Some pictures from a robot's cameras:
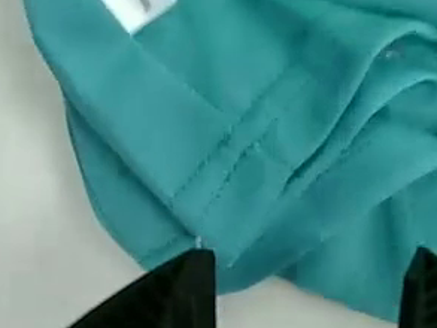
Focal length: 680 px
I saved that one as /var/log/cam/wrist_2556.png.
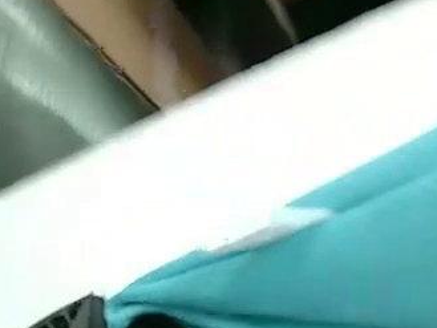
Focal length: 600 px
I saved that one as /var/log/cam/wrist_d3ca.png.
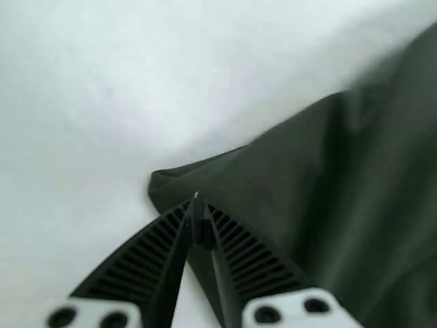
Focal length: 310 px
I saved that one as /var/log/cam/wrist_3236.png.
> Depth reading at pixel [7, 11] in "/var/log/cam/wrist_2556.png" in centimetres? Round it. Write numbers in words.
nineteen centimetres
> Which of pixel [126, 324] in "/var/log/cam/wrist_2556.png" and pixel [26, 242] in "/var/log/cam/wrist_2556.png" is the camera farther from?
pixel [26, 242] in "/var/log/cam/wrist_2556.png"
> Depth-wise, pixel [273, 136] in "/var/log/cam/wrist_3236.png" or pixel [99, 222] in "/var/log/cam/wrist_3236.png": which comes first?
pixel [273, 136] in "/var/log/cam/wrist_3236.png"
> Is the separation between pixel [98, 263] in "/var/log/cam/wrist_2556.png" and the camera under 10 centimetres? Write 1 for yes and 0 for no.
0
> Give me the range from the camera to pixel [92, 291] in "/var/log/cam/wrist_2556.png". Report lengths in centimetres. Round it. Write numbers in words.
nineteen centimetres
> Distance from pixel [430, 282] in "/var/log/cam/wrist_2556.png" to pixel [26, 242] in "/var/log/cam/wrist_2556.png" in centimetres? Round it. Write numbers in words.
twelve centimetres
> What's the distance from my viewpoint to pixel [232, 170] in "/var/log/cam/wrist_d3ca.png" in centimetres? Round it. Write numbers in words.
forty-three centimetres
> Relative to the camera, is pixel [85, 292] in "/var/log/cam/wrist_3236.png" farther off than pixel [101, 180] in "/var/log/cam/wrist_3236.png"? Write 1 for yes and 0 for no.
0
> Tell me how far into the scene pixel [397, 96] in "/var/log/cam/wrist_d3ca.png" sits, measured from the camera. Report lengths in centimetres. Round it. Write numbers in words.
forty-one centimetres
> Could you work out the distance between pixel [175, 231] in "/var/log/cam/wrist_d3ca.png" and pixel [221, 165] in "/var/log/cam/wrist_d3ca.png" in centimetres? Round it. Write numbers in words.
six centimetres
